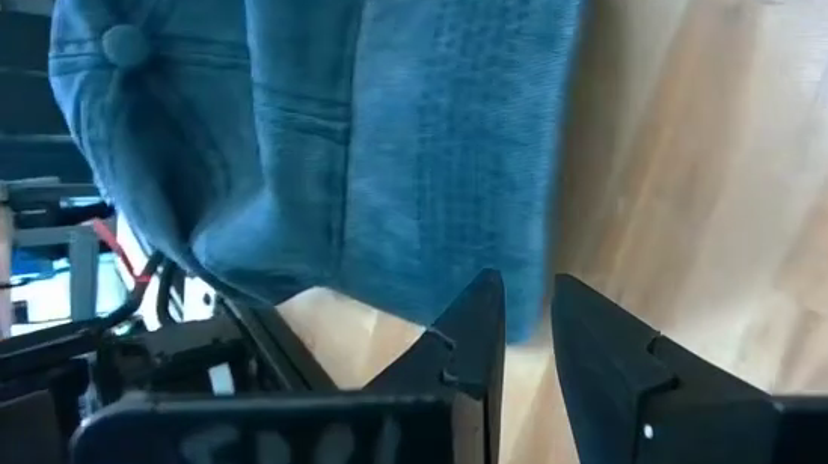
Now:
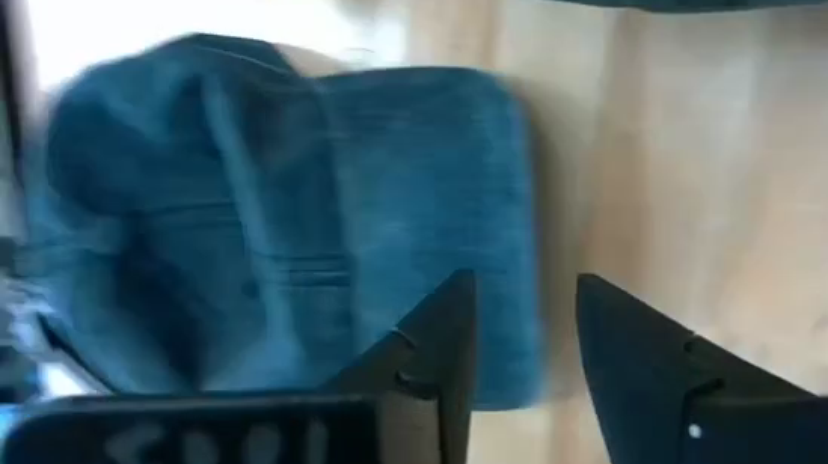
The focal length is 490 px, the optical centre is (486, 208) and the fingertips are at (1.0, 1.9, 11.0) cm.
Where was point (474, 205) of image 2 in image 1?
[503, 53]
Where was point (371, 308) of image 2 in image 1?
[364, 175]
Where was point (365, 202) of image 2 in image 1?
[382, 44]
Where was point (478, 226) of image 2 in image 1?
[503, 81]
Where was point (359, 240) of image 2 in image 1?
[365, 86]
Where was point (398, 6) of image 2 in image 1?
out of view
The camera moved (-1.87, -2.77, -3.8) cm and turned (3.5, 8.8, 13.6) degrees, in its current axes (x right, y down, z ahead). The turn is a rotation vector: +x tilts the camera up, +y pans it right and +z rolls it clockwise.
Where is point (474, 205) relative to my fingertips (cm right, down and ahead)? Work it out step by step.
In image 1: (503, 53)
Lens distortion: small
Without the rotation = (503, 53) rotated by (-3.5, -8.8, -13.6) degrees = (395, 93)
Parallax in y = 93 - 205 = -112 px
Pixels from centre = 93 - 208 = -115 px
Depth = (focal length · move down - pixels from centre · move ahead) / parallax = (490 · (-2.77) - (-115) · (-3.8)) / (-112) = (-1357.3 - 437) / (-112) = -1794.3 / (-112) = 16.0 cm
Right of the camera = (x - centre x) · depth / focal length = (474 - 486) · 16.0 / 490 = -0.4 cm
Down from the camera = (y - centre y) · depth / focal length = (205 - 208) · 16.0 / 490 = -0.1 cm
Offset = (right, down, depth) - fingertips = (-0.4, -0.1, 16.0) - (1.0, 1.9, 11.0) = (-1.4, -2.0, 5.0) cm
Between the fingers? no
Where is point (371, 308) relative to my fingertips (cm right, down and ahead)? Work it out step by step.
In image 1: (364, 175)
Lens distortion: small
Without the rotation = (364, 175) rotated by (-3.5, -8.8, -13.6) degrees = (280, 244)
Parallax in x = 280 - 371 = -91 px
Pixels from centre = 280 - 486 = -206 px
Depth = (focal length · move right - pixels from centre · move ahead) / parallax = (490 · (-1.87) - (-206) · (-3.8)) / (-91) = (-916.3 - 782.8) / (-91) = -1699.1 / (-91) = 18.7 cm
Right of the camera = (x - centre x) · depth / focal length = (371 - 486) · 18.7 / 490 = -4.4 cm
Down from the camera = (y - centre y) · depth / focal length = (308 - 208) · 18.7 / 490 = 3.8 cm
Offset = (right, down, depth) - fingertips = (-4.4, 3.8, 18.7) - (1.0, 1.9, 11.0) = (-5.4, 1.9, 7.7) cm
Between the fingers? no
